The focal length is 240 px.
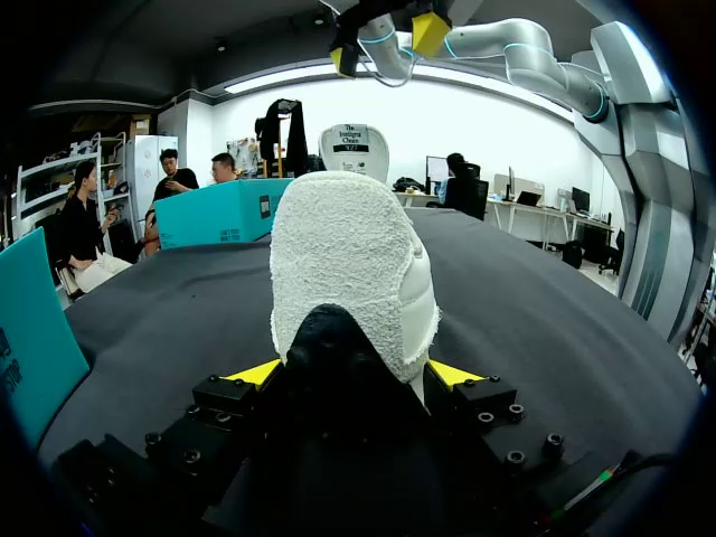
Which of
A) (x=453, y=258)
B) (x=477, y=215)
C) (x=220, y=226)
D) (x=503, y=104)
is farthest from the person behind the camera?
(x=503, y=104)

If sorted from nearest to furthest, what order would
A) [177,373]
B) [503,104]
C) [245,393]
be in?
[245,393]
[177,373]
[503,104]

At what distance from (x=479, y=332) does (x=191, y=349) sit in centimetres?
24.3

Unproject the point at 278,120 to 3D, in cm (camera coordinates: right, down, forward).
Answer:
(-82.0, -161.7, 200.3)

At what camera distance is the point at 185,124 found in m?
2.186

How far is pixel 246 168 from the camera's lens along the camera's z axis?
3065mm

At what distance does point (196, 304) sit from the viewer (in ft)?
0.739

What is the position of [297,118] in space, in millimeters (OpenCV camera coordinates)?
(-621, -1641, 2036)

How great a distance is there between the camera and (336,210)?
85 millimetres

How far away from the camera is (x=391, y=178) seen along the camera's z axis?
3023 mm

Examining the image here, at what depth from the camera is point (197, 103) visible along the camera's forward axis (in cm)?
226.7

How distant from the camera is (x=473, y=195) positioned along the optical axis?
6.488 ft

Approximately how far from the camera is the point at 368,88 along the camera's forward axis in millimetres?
2565

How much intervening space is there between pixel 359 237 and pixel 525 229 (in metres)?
4.191

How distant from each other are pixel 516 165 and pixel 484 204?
65.45 inches

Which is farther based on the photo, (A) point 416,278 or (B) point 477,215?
(B) point 477,215

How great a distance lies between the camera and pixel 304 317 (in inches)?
3.37

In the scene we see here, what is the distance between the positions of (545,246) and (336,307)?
4615 mm

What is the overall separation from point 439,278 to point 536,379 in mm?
184

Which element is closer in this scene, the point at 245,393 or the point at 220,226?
the point at 245,393

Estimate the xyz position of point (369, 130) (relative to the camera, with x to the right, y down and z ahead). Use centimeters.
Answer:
(1.2, -12.5, 17.9)

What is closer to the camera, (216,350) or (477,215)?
(216,350)

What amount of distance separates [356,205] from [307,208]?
0.061 ft
